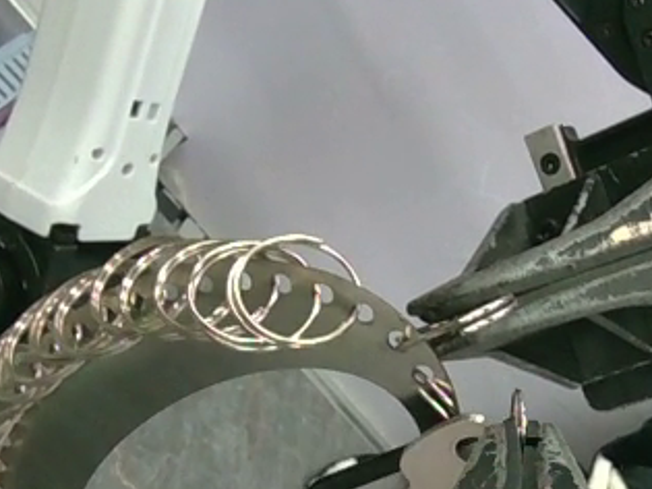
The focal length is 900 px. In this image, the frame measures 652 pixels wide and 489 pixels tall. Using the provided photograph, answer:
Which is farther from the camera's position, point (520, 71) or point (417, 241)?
point (417, 241)

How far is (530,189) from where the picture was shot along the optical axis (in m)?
0.738

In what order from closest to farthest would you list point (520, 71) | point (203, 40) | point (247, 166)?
1. point (520, 71)
2. point (203, 40)
3. point (247, 166)

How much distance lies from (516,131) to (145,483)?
1.245ft

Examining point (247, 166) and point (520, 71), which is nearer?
point (520, 71)

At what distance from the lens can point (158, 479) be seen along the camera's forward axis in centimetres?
62.8

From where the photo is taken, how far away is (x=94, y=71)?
43.0 cm

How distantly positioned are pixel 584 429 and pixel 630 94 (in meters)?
0.348

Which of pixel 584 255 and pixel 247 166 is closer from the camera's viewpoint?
pixel 584 255

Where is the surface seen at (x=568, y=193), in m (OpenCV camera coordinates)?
(0.061, -0.013, 0.222)

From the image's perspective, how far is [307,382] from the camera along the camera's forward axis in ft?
2.617

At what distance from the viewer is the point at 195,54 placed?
762 mm

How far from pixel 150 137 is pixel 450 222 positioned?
367 mm

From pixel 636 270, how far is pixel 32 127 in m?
0.335

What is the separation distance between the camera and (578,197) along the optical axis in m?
0.216

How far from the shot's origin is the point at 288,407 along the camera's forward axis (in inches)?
30.14

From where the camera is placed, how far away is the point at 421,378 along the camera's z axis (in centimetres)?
16.6

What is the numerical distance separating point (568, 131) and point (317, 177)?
0.549 meters

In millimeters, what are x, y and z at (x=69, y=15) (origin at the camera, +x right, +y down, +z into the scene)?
(-106, -97, 433)

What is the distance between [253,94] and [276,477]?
30.6cm

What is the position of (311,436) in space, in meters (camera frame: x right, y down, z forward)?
(-0.011, 0.163, 0.770)

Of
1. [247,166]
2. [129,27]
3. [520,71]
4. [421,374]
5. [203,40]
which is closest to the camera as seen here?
[421,374]

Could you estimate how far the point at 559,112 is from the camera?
0.697 meters
